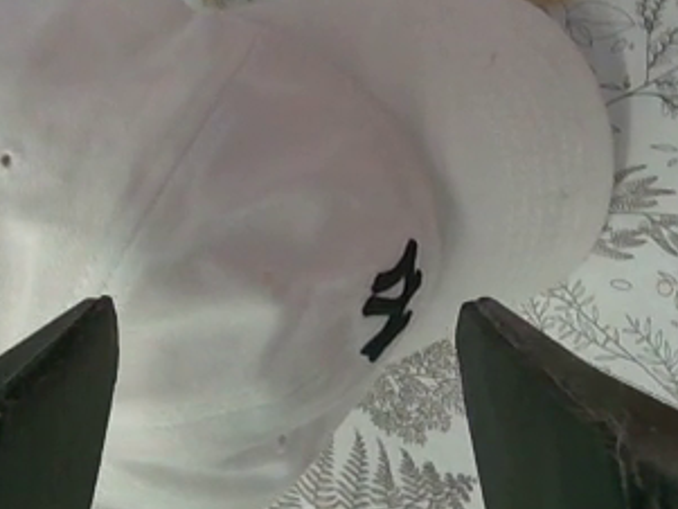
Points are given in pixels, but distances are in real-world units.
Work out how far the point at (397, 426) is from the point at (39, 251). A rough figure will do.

~10 inches

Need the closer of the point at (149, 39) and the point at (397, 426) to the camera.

The point at (149, 39)

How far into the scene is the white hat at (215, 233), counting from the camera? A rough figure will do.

~9 inches

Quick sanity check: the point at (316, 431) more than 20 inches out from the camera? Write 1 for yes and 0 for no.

0

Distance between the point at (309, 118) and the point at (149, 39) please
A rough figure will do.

~2 inches

